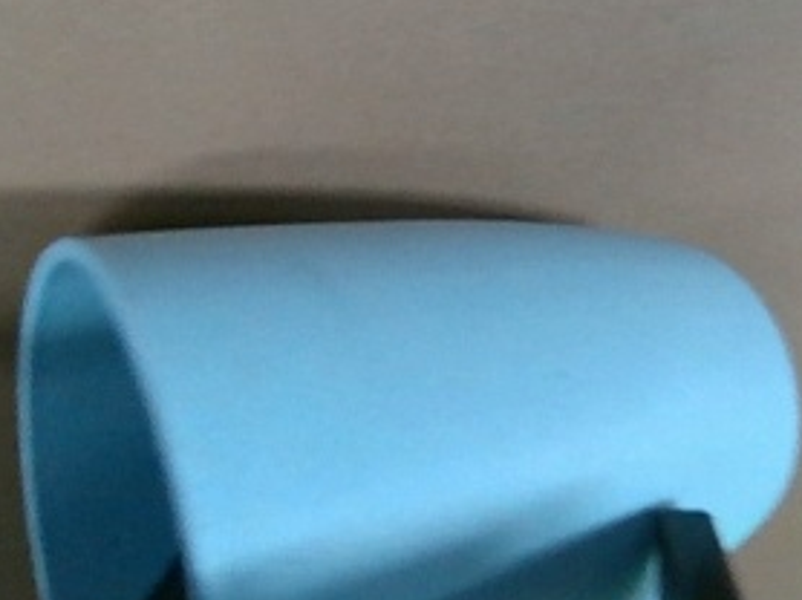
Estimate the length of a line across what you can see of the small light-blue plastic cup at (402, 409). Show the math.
Real span ≈ 10.9 cm
Edges: (42, 596), (703, 254)
Apparent span = √((703 - 42)² + (596 - 254)²) = 744 px
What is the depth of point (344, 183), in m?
0.18
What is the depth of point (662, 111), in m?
0.20
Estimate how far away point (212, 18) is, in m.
0.16
